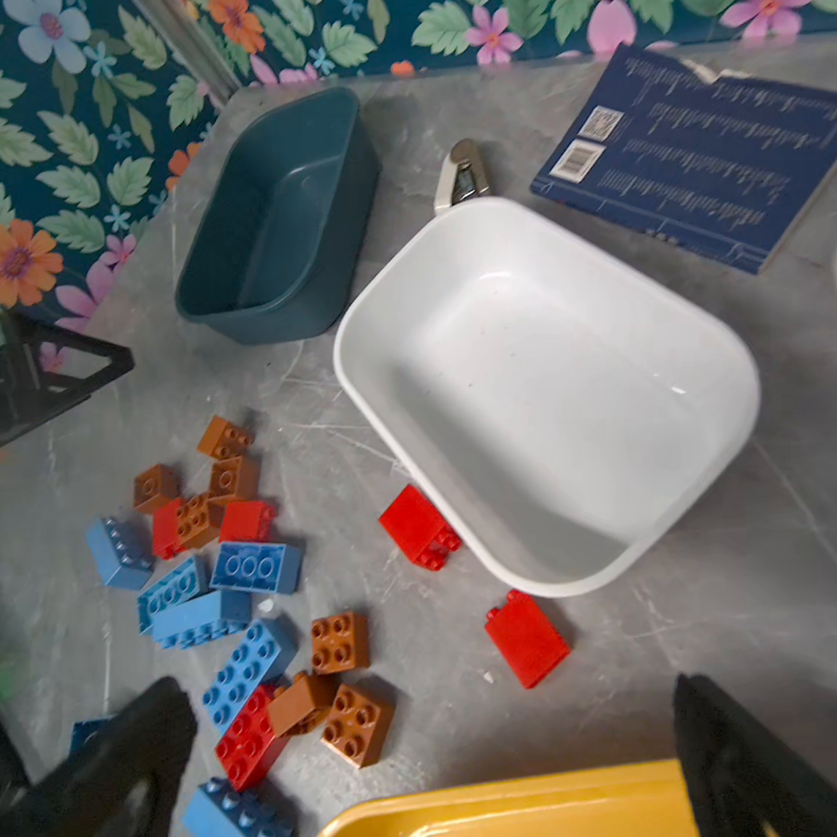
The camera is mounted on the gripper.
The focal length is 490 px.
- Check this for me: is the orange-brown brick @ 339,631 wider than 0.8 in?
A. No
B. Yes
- B. Yes
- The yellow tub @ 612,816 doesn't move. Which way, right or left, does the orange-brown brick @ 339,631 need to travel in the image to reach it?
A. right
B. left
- A. right
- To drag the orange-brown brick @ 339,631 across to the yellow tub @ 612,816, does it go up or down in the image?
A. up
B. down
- B. down
